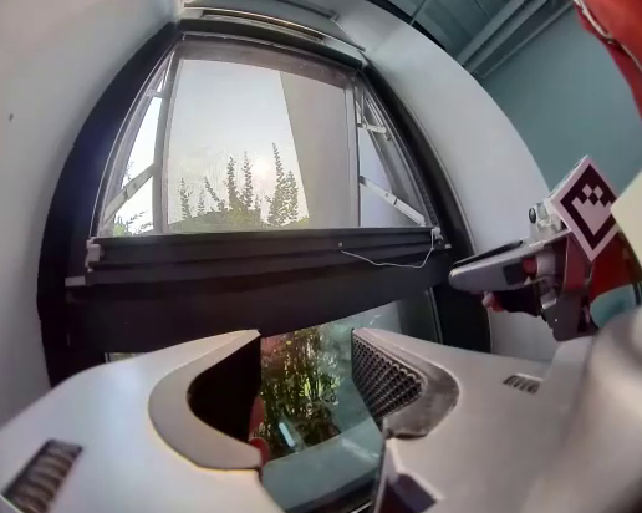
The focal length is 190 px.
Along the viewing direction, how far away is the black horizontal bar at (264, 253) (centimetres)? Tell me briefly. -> 23.0 cm, roughly.
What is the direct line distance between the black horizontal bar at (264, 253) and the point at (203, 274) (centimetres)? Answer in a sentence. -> I get 7.7 cm.
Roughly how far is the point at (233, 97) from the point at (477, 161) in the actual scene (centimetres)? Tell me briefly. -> Straight line: 74.8 cm.
